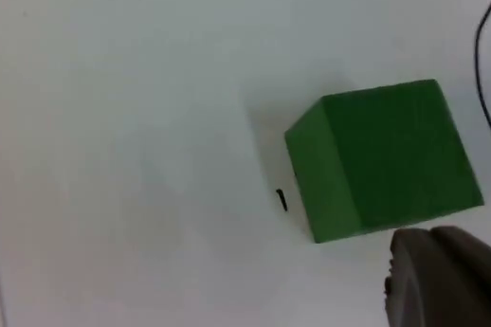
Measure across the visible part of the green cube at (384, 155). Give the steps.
Real span ≈ 6.7 cm
Opposite edges: (297, 179), (458, 135)
Span in the image = √((458 - 297)² + (179 - 135)²) = 167 px
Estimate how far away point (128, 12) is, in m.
0.275
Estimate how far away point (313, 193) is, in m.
0.239
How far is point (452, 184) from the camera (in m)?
0.210
